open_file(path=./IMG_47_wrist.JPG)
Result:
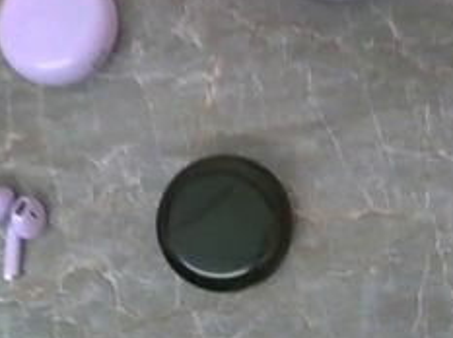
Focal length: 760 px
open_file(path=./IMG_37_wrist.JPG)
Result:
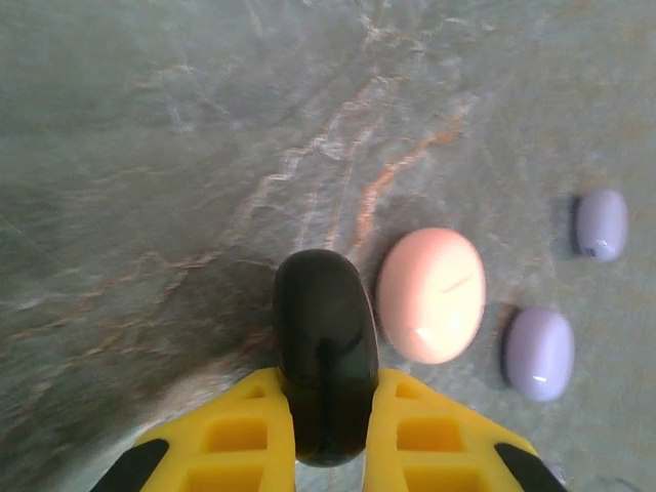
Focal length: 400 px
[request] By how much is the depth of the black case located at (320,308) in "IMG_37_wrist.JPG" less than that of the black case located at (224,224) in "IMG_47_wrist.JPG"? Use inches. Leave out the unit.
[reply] 7.3
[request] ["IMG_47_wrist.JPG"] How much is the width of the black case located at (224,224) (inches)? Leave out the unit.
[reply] 1.9
